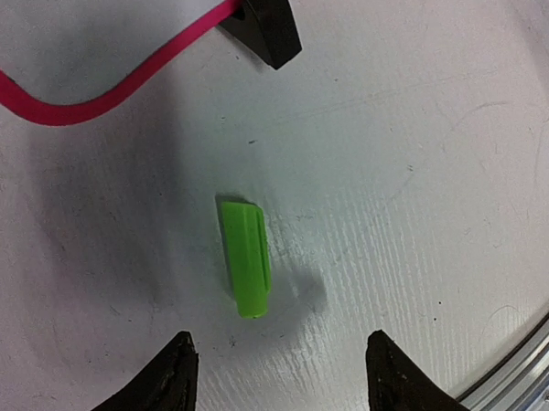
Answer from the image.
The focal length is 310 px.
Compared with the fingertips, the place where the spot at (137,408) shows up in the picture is lower.
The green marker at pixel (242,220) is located 45 millimetres from the end effector's fingertips.
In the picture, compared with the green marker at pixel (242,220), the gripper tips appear lower.
